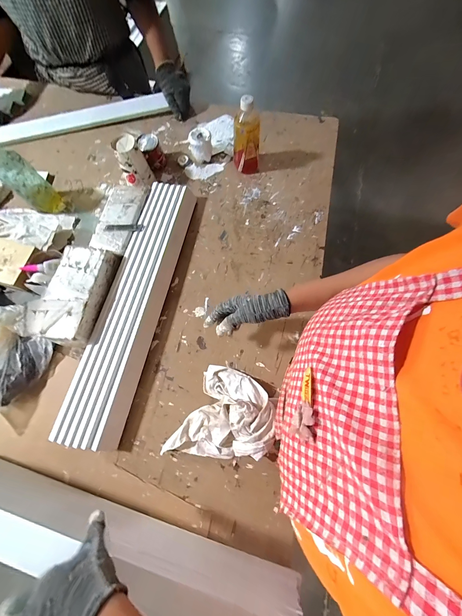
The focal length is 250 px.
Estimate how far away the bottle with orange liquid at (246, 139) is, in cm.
65.8
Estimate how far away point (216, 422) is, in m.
0.455
